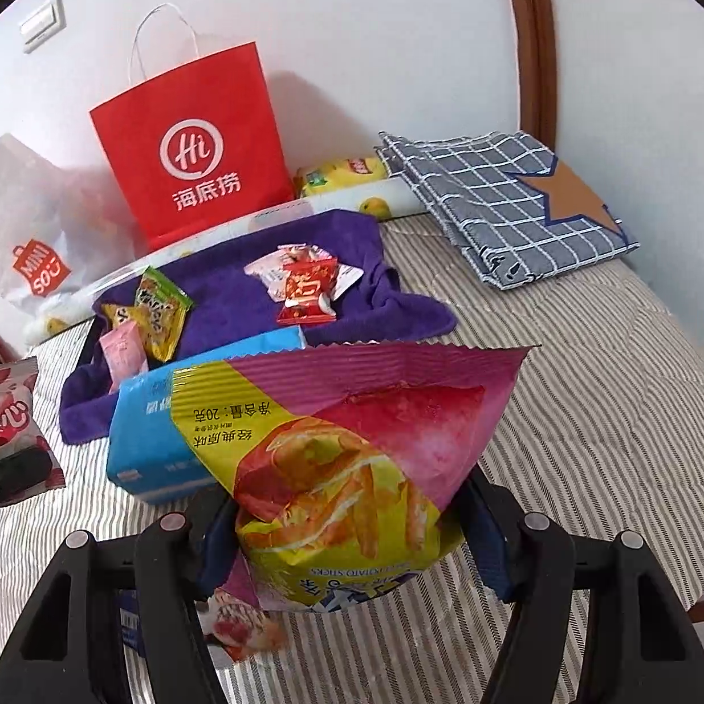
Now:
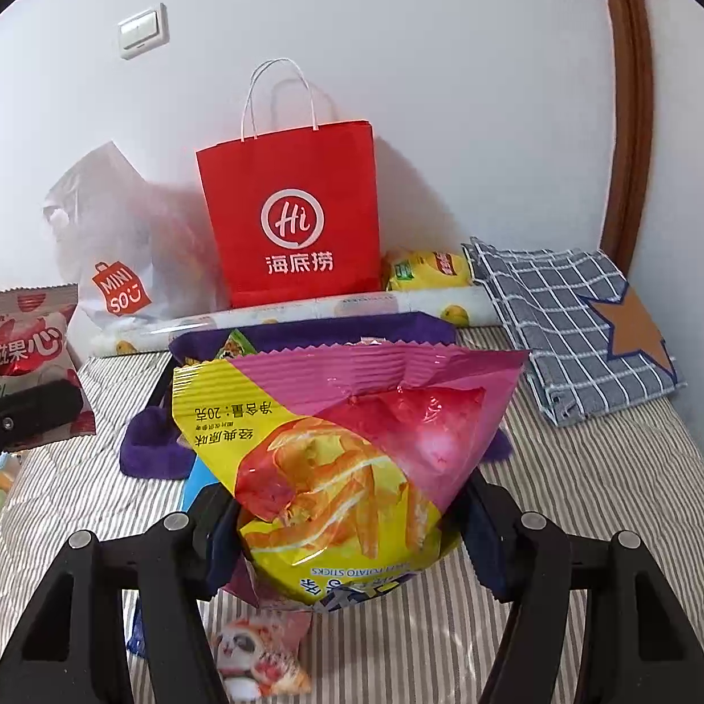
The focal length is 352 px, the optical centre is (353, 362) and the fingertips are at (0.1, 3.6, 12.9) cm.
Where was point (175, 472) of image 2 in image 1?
[108, 426]
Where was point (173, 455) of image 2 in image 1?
[99, 407]
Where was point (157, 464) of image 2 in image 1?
[90, 422]
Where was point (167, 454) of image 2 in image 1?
[94, 407]
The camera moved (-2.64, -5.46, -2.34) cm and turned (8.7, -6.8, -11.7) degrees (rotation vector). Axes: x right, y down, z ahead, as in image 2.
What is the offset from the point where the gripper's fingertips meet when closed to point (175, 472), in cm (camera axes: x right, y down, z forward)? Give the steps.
Same point in image 1: (108, 426)
Lens distortion: too large to triangulate
Estimated depth ≈ 30.1 cm
Right of the camera ≈ -17.5 cm
Down from the camera ≈ 10.8 cm
Offset = (right, down, depth) − fingertips = (-17.5, 10.8, 30.1) − (0.1, 3.6, 12.9) = (-17.6, 7.2, 17.2) cm
Between the fingers? no
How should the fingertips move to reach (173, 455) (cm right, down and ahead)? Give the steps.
Same point in image 1: (99, 407)
Lens distortion: too large to triangulate
Estimated depth ≈ 29.4 cm
Right of the camera ≈ -17.2 cm
Down from the camera ≈ 8.8 cm
Offset = (right, down, depth) − fingertips = (-17.2, 8.8, 29.4) − (0.1, 3.6, 12.9) = (-17.3, 5.2, 16.5) cm
Between the fingers? no
